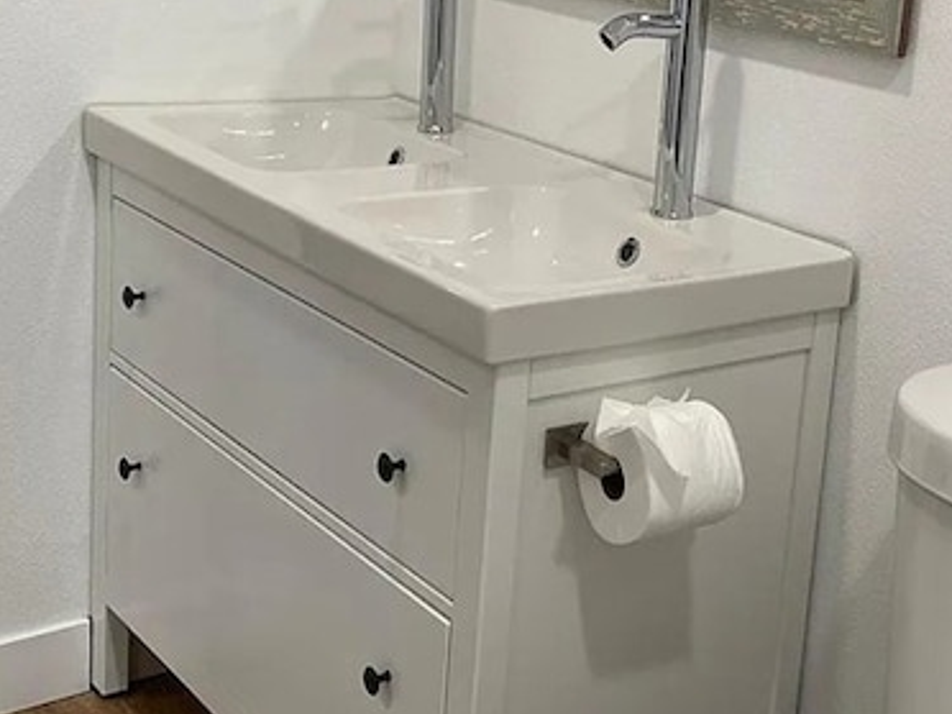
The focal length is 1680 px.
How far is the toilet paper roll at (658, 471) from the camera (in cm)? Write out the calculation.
Edge pixels: (575, 471), (744, 471)
True span: about 15.4 cm
Span in the image = 744 - 575 = 169 px
Depth = focal length * true span / span in the image = 1680 * 15.4 / 169 = 153.1 cm
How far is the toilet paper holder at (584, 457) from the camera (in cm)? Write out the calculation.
Edge pixels: (545, 436), (624, 478)
True span: about 8.4 cm
Span in the image = sqrt((624 - 545)^2 + (478 - 436)^2) = 89 px
Depth = focal length * true span / span in the image = 1680 * 8.4 / 89 = 158.6 cm
